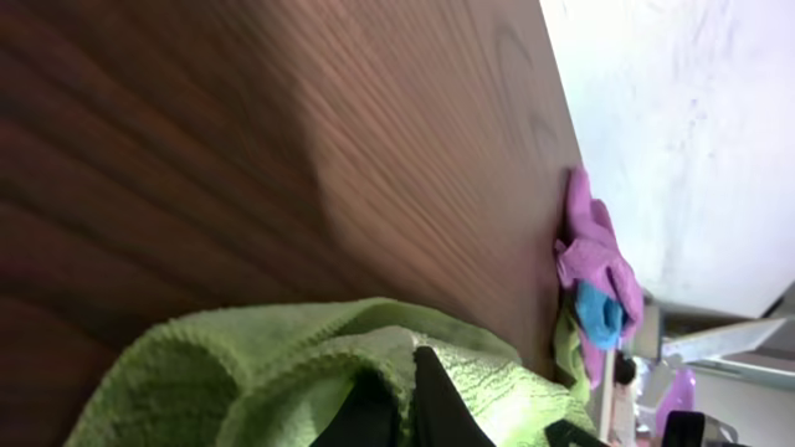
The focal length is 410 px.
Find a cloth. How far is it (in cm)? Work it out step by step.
Location: (600, 311)
Edges: (576, 303), (620, 333)
Apparent size = √((620 - 576)² + (333 - 303)²) = 53 px
Actual size ≈ 6.5 cm
Depth = focal length · actual size / apparent size = 410 · 6.5 / 53 = 50.3 cm
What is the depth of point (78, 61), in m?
0.082
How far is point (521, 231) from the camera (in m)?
0.353
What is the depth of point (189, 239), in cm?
10.4
